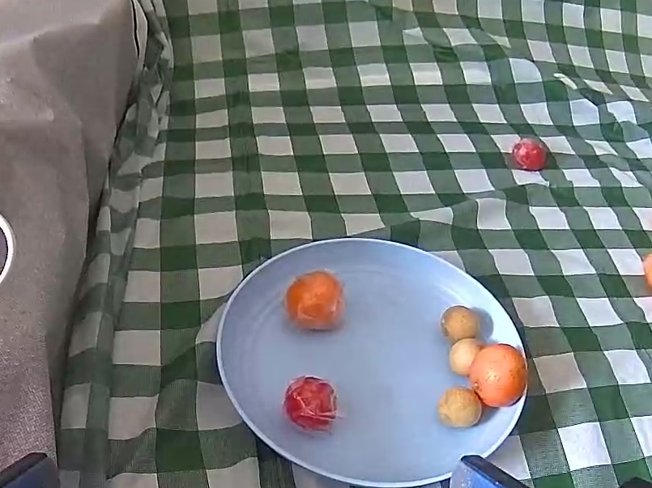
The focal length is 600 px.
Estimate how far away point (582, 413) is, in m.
0.36
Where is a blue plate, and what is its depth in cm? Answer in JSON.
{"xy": [386, 367], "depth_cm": 38.5}
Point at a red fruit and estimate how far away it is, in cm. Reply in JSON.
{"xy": [309, 396], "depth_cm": 34.1}
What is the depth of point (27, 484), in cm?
12.1
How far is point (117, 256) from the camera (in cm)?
44.5
